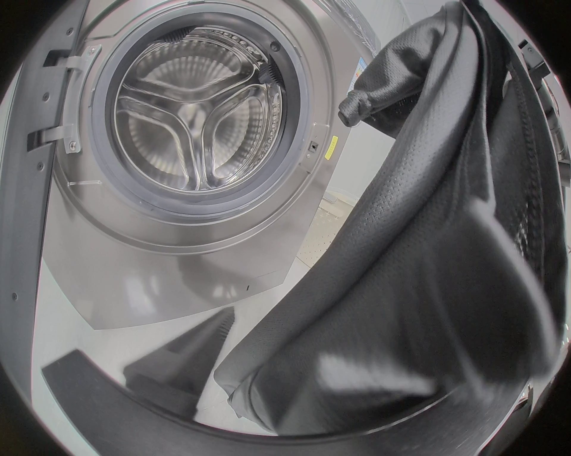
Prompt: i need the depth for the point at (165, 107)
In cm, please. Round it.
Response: 27 centimetres

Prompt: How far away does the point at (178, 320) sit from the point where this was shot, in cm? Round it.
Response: 31 centimetres

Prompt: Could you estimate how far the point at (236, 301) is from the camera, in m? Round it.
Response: 0.44 metres

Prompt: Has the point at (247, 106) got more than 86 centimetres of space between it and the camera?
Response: no

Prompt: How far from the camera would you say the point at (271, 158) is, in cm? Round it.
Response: 30 centimetres

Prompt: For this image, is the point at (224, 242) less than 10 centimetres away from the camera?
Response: no

